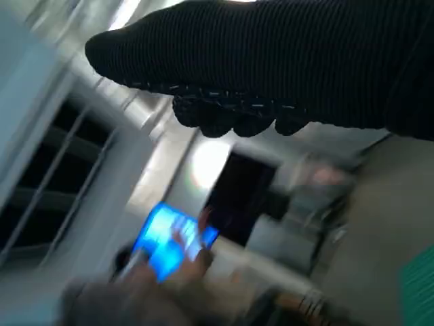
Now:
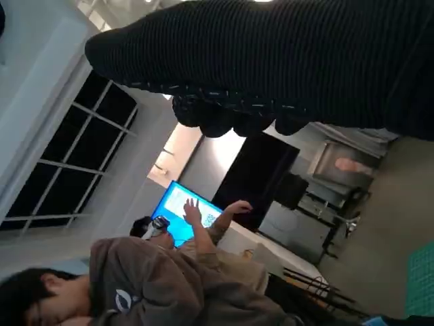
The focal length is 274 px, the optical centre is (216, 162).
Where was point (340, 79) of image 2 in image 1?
on the gripper
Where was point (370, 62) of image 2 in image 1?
on the gripper
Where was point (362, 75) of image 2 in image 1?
on the gripper
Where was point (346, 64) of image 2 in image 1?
on the gripper
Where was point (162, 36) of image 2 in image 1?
on the gripper
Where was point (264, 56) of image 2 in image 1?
on the gripper
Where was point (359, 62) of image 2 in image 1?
on the gripper
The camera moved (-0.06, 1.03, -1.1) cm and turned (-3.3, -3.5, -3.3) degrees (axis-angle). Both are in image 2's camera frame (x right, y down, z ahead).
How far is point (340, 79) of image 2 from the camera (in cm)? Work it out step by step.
Same point in image 1: it moves with the camera, so can't triangulate
Depth by eye ≈ 6.0 cm
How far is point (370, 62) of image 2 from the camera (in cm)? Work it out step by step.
Same point in image 1: it moves with the camera, so can't triangulate
Depth by eye ≈ 5.6 cm
